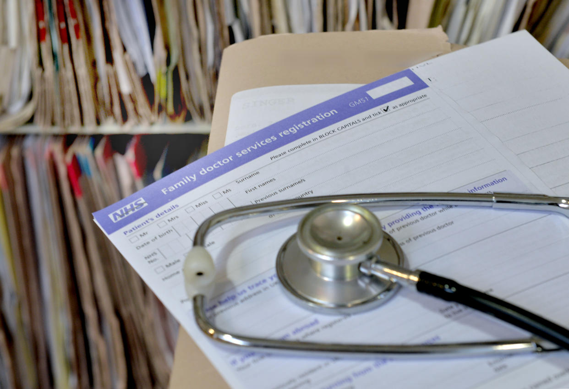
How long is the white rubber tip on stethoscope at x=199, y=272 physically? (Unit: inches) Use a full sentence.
Tip to tip, the white rubber tip on stethoscope at x=199, y=272 measures about 0.7 in.
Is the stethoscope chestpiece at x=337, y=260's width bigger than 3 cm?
yes
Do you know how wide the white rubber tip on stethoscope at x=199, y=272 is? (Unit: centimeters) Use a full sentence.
A gripper closing on the white rubber tip on stethoscope at x=199, y=272 needs an opening of about 1.1 cm.
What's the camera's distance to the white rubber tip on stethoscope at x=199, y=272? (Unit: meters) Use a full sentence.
The white rubber tip on stethoscope at x=199, y=272 has a depth from the camera of 0.267 m.
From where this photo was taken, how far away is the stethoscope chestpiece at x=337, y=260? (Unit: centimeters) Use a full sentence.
Along the camera's viewing axis, the stethoscope chestpiece at x=337, y=260 is 25.8 cm out.
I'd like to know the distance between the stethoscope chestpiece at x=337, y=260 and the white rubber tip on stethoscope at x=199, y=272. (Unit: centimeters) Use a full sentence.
Measured point to point, the stethoscope chestpiece at x=337, y=260 and the white rubber tip on stethoscope at x=199, y=272 are 5.0 cm apart.
